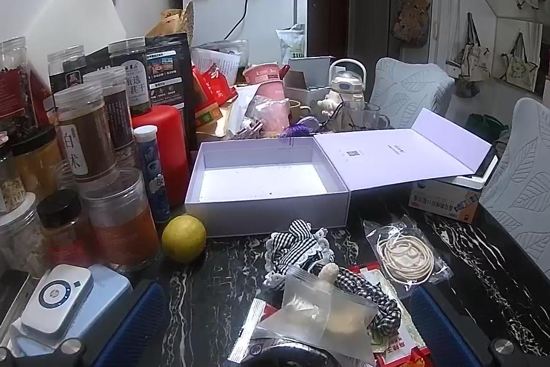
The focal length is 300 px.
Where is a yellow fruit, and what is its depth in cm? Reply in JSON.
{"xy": [184, 234], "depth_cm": 33.9}
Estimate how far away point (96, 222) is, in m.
0.30
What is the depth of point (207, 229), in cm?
39.6
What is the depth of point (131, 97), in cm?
37.9
